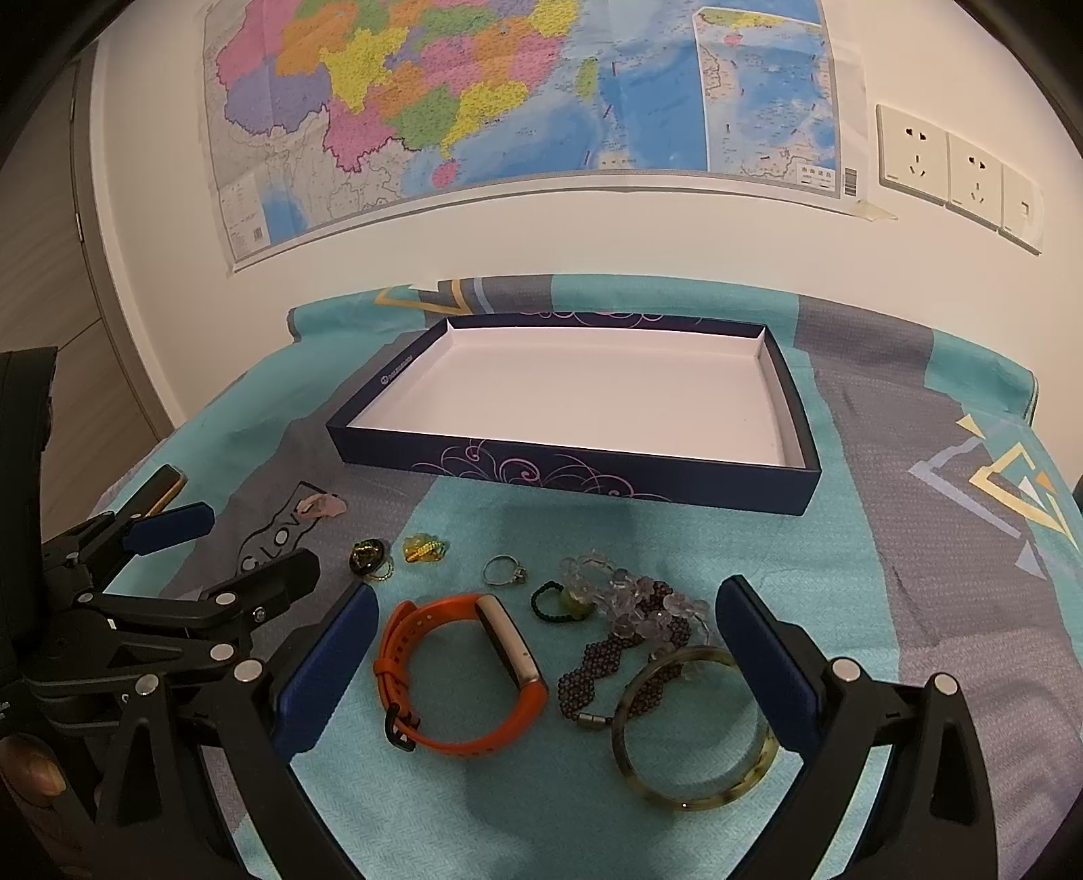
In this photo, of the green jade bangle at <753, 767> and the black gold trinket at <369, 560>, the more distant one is the black gold trinket.
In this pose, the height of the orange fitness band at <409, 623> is 2.2 cm.
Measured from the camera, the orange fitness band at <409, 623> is 15.6 cm away.
